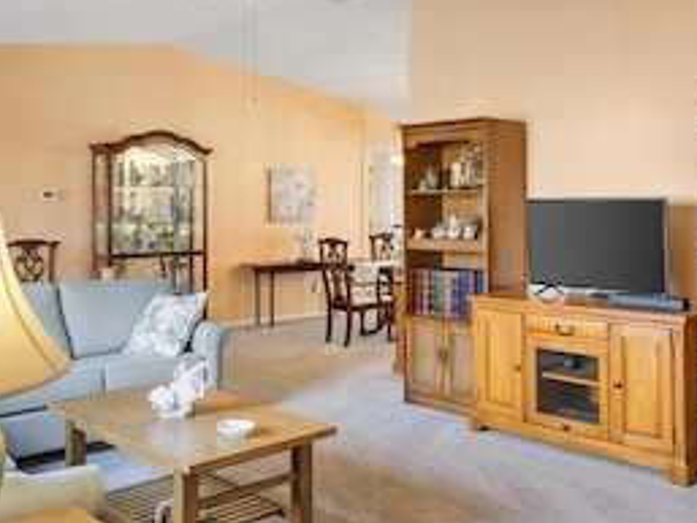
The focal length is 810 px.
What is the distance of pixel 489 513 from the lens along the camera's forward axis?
3482mm

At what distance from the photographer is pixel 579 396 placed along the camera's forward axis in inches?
170

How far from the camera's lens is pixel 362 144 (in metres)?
9.99

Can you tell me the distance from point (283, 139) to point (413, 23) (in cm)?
374

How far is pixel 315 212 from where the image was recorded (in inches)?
376

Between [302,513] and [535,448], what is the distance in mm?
1683

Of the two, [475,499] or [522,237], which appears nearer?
[475,499]

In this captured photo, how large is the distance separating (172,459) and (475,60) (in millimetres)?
3437

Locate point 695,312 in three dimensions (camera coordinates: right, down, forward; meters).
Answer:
(1.72, 0.25, 3.84)

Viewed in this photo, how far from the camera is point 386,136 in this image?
33.6 ft

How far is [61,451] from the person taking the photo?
4.54 m

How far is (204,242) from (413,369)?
3.85m

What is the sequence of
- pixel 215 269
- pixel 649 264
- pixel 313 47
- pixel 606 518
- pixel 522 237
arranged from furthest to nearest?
pixel 215 269, pixel 313 47, pixel 522 237, pixel 649 264, pixel 606 518

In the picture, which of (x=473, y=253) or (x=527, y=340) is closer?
(x=527, y=340)

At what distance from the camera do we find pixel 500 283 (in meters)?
5.04

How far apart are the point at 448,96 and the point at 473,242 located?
1129 mm

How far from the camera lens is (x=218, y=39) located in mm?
7791

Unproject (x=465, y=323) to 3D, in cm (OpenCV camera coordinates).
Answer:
(76, 39, 510)

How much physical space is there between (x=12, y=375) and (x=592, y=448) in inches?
128

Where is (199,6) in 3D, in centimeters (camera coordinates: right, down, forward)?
(-112, -197, 627)

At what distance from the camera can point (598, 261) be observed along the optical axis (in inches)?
169

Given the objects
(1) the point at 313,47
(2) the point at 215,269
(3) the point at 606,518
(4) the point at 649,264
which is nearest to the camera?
(3) the point at 606,518

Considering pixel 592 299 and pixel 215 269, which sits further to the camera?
pixel 215 269
